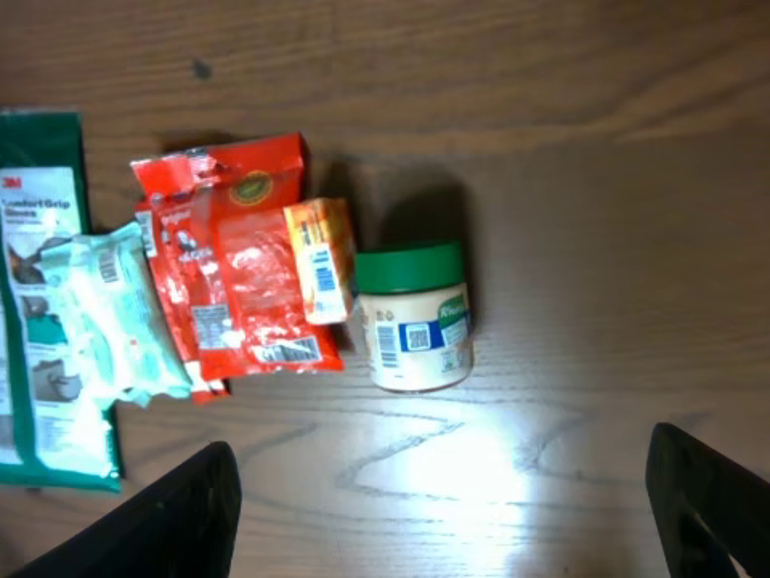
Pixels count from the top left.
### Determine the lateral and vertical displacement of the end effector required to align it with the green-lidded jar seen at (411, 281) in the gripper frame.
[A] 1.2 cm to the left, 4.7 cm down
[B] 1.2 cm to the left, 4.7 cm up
[A] 1.2 cm to the left, 4.7 cm down

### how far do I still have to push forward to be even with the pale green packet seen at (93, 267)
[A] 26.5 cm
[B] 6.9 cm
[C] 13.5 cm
[A] 26.5 cm

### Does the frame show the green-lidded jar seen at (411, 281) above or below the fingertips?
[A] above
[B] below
[A] above

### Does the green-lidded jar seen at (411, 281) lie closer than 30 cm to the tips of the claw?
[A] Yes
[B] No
[A] Yes

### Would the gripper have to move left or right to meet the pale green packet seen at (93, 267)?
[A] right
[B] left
[B] left

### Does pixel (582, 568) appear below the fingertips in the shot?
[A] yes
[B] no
[A] yes

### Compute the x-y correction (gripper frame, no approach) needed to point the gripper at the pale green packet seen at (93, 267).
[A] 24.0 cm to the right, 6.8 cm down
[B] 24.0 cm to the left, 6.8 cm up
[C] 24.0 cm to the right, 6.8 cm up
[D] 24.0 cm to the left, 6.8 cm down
[D] 24.0 cm to the left, 6.8 cm down

